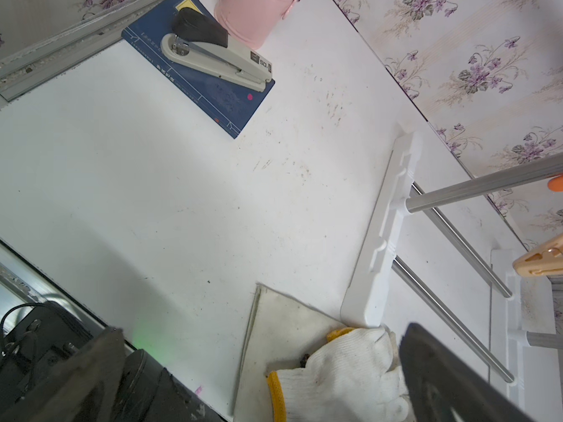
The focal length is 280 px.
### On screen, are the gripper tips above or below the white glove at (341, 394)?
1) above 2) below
1

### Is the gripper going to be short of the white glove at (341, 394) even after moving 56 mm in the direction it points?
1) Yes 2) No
1

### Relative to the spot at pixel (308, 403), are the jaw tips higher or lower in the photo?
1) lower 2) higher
2

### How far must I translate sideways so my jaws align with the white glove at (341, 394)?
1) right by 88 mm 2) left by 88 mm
1

